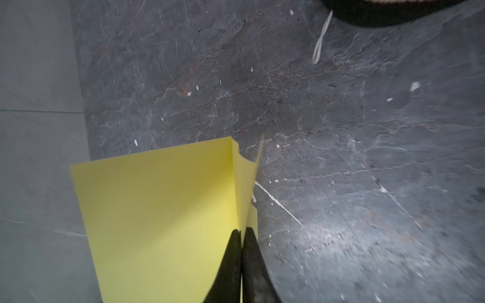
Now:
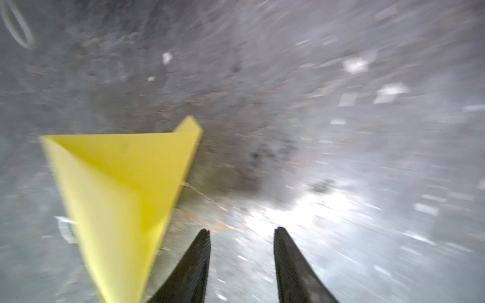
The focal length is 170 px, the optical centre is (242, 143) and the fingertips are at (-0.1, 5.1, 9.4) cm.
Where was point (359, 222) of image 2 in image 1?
out of view
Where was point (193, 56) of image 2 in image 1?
[446, 89]
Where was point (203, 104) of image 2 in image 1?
[438, 132]
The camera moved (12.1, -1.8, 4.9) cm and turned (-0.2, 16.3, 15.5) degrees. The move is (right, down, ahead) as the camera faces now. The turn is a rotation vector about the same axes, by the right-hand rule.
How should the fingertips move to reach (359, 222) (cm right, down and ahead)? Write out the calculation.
In image 1: out of view, so can't triangulate
Depth by eye ≈ 11.2 cm
Right of the camera ≈ 7.8 cm
Down from the camera ≈ 4.9 cm
From the fingertips = (right, down, depth) - fingertips = (7.8, 4.9, 11.2) - (-0.1, 5.1, 9.4) = (7.9, -0.2, 1.8) cm
Would the fingertips close on that exact spot? no
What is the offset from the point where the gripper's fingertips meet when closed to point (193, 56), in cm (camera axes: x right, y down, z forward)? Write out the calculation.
In image 1: (446, 89)
Lens distortion: small
Corrected for the turn = (446, 89) rotated by (0.2, -16.3, -15.5) degrees = (341, 65)
Parallax in x = 341 - 193 = 148 px
Pixels from centre = 341 - 242 = 99 px
Depth = (focal length * move right - pixels from centre * move ahead) / parallax = (170 * 12.1 - 99 * 4.9) / 148 = (2057 - 485.1) / 148 = 1571.9 / 148 = 10.6 cm
Right of the camera ≈ -3.1 cm
Down from the camera ≈ -5.1 cm
From the fingertips = (right, down, depth) - fingertips = (-3.1, -5.1, 10.6) - (-0.1, 5.1, 9.4) = (-3.0, -10.2, 1.2) cm
Would the fingertips close on that exact spot? no
